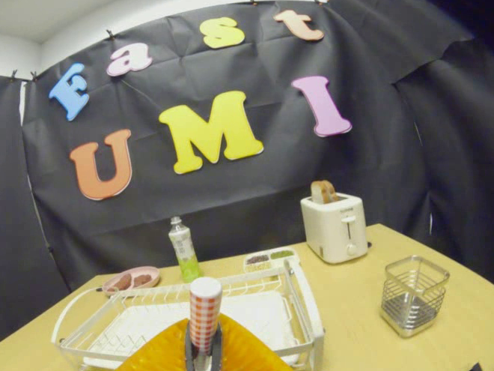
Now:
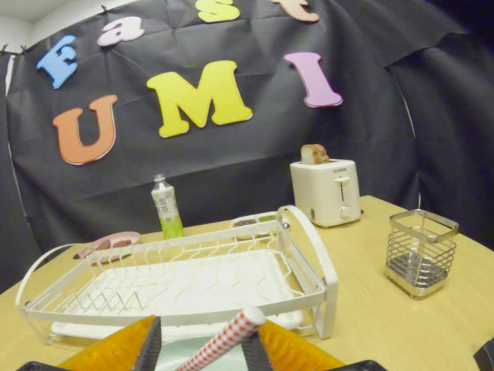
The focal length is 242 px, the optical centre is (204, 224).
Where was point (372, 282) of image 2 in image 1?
[367, 322]
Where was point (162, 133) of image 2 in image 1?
[176, 169]
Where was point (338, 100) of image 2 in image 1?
[347, 126]
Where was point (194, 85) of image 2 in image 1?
[205, 119]
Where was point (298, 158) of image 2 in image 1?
[309, 193]
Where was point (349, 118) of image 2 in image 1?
[359, 143]
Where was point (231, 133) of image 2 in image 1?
[244, 167]
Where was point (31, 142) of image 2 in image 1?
[49, 175]
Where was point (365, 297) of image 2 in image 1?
[358, 338]
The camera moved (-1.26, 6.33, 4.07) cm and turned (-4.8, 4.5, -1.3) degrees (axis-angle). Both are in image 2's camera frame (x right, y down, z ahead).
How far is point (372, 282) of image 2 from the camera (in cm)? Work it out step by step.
Match in image 1: (367, 322)
Lens distortion: too large to triangulate
Estimated depth ≈ 27.3 cm
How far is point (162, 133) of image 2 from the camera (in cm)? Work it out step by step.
Match in image 1: (176, 169)
Lens distortion: too large to triangulate
Estimated depth ≈ 77.6 cm
